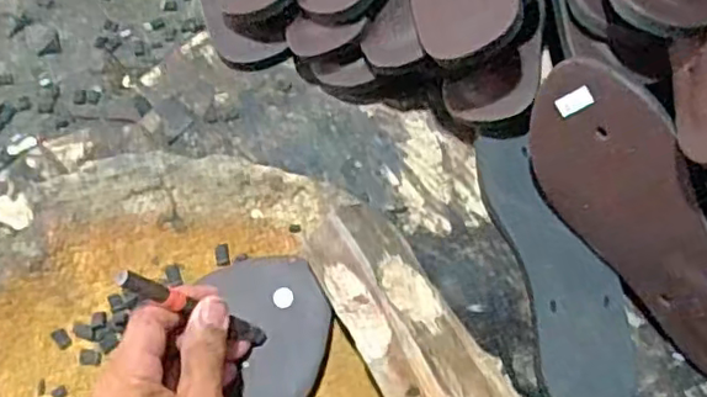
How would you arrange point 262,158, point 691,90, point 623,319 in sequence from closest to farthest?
1. point 691,90
2. point 623,319
3. point 262,158

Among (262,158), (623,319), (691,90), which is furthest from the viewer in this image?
(262,158)

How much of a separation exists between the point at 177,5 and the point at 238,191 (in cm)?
23.5

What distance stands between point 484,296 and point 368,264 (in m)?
0.153

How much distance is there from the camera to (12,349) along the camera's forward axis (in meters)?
0.451

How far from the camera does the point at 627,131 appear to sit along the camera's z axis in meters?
0.469

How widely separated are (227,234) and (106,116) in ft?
0.603

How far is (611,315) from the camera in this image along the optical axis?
0.510 m

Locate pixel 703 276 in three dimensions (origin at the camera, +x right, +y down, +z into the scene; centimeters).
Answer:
(23.7, 5.3, 48.0)

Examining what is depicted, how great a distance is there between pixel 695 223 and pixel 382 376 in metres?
0.239

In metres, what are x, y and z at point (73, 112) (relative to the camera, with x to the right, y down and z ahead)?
(-0.231, -0.071, 0.586)

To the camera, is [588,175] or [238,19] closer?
[588,175]

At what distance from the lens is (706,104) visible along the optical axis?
43.7 centimetres

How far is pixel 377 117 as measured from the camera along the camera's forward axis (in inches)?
22.56

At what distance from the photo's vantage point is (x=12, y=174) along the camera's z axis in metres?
0.559

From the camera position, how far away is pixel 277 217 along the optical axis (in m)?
0.471

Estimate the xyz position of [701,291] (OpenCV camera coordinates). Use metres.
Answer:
(0.237, 0.063, 0.484)

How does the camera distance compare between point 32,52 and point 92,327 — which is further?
point 32,52

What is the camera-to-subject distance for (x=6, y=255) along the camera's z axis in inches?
18.14

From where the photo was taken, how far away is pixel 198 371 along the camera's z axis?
1.199ft

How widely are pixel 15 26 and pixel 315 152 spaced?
0.945ft

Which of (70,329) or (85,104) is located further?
(85,104)

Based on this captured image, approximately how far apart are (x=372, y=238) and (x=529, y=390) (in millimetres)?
187
